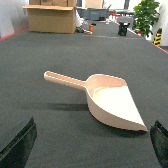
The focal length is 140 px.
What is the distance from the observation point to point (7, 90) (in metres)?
0.505

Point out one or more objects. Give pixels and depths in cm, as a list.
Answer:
- scoop (109, 101): 45.4 cm

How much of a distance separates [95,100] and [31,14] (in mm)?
1318

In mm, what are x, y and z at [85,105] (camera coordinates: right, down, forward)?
(4, 68, 437)

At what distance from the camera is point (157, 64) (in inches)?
31.00

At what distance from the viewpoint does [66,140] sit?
12.84 inches

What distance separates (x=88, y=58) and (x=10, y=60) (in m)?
0.446

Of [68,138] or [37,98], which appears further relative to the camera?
[37,98]

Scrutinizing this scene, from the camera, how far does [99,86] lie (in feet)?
1.700

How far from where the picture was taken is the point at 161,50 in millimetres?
1010

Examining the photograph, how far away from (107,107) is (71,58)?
1.657ft

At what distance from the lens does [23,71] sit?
666 millimetres

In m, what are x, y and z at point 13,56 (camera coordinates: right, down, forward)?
(-0.428, -0.166, 0.854)

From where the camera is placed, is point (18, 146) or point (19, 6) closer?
point (18, 146)

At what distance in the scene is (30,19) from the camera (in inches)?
55.96

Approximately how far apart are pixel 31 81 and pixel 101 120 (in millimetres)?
340

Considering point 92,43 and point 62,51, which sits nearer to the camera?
point 62,51

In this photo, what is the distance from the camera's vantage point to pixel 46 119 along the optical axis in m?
0.384
